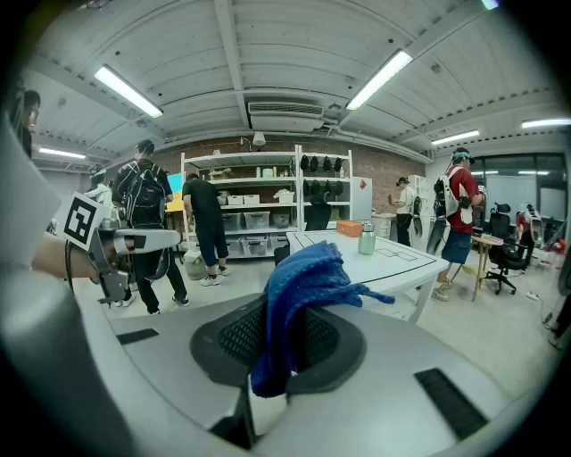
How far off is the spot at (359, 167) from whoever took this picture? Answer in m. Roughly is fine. 3.0
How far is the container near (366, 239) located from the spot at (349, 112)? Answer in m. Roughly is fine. 2.7
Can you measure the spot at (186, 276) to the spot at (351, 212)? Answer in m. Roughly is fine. 3.1
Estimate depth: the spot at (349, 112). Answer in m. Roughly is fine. 1.9
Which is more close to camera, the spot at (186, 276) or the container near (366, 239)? container near (366, 239)
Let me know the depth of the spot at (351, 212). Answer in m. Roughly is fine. 2.4
